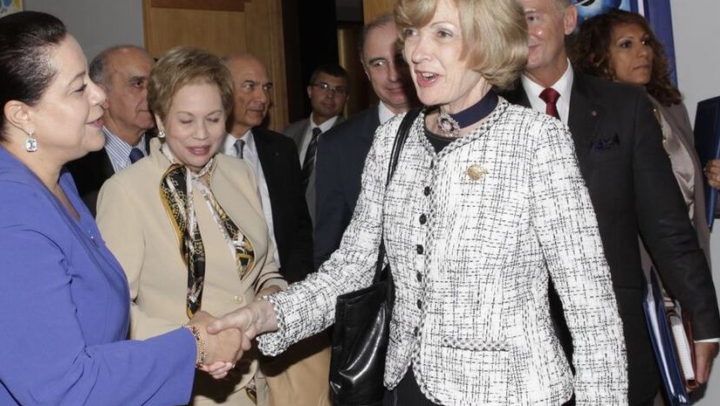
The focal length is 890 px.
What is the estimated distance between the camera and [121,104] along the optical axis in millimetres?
3790

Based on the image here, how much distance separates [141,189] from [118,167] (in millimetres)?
1128

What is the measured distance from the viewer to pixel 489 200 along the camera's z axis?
187 cm

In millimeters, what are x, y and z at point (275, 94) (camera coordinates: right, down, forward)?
(-654, -836, 6872)

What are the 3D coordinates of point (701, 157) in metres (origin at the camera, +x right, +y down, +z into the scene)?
(1.24, -0.17, 3.37)

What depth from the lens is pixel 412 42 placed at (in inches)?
78.3

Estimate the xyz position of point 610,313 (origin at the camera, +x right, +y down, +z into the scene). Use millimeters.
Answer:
(503, 224, 1840)

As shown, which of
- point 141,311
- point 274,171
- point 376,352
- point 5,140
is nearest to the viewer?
point 5,140

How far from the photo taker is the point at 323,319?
2235 millimetres

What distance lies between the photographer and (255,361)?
273cm

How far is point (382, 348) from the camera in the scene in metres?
2.09

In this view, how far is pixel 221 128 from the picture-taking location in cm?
280

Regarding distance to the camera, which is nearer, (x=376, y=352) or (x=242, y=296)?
(x=376, y=352)

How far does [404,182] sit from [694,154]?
5.34ft

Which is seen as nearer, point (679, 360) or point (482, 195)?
point (482, 195)

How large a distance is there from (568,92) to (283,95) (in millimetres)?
4313

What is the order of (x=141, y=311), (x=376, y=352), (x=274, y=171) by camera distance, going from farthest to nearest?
(x=274, y=171), (x=141, y=311), (x=376, y=352)

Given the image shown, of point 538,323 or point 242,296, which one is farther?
point 242,296

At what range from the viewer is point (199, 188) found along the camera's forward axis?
273 centimetres

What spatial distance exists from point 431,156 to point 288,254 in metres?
1.73

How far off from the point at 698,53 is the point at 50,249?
8.98 ft

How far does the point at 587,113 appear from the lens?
273cm

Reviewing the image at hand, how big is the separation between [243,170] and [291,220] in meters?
0.81
